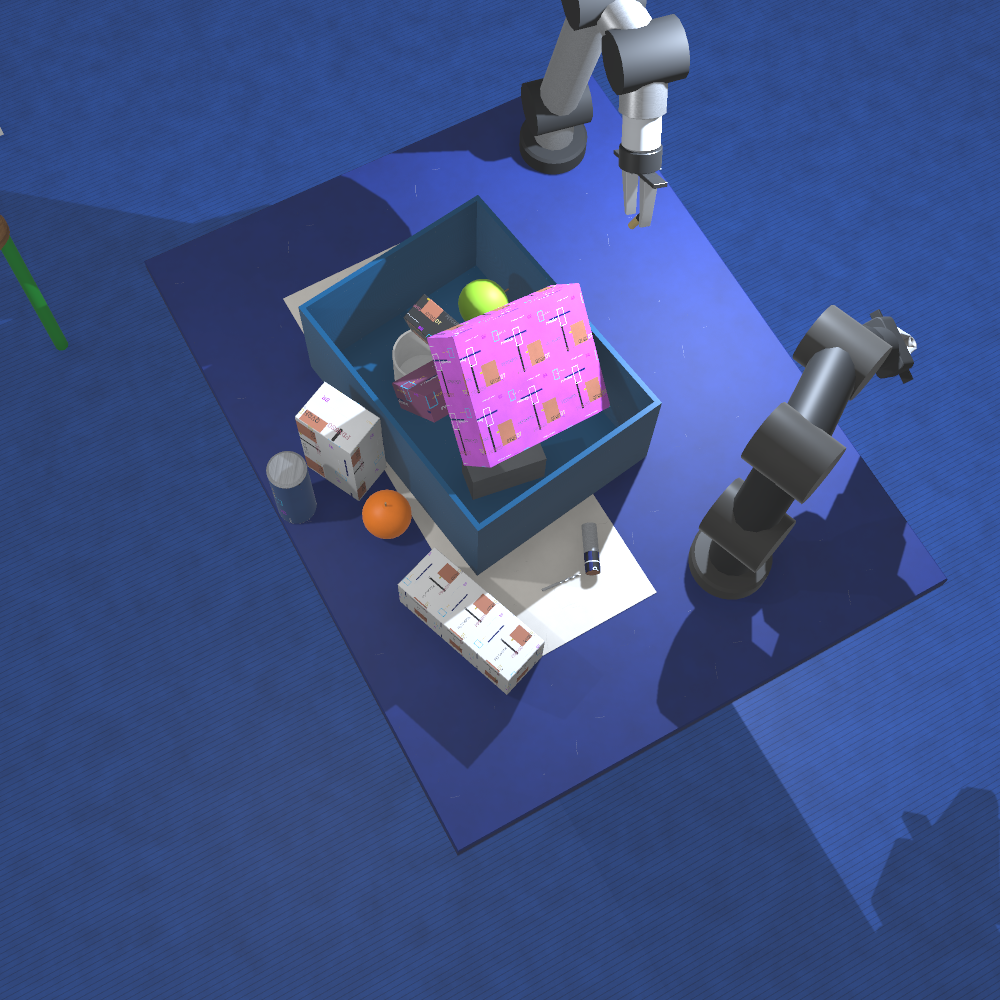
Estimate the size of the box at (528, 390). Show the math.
Physical span ≈ 18.0 cm
Endpoints: (494, 310), (548, 437)
Span in pixels = √((548 - 494)² + (437 - 310)²) = 138 px
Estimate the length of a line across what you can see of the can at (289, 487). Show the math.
Physical span ≈ 5.1 cm
Endpoints: (273, 492), (310, 481)
Span in pixels = √((310 - 273)² + (492 - 481)²) = 39 px
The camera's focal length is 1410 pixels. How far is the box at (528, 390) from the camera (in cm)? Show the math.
Distance = focal length · physical span / span in pixels = 1410 · 18.0 / 138 = 183.9 cm
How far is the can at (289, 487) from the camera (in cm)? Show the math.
Distance = focal length · physical span / span in pixels = 1410 · 5.1 / 39 = 184.4 cm
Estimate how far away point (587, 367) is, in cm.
186.0
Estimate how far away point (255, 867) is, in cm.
266.2
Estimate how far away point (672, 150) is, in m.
3.306
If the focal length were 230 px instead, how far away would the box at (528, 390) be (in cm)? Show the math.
Distance = focal length · physical span / span in pixels = 230 · 18.0 / 138 = 30.0 cm
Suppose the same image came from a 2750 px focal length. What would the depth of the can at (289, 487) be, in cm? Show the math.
Distance = focal length · physical span / span in pixels = 2750 · 5.1 / 39 = 359.6 cm
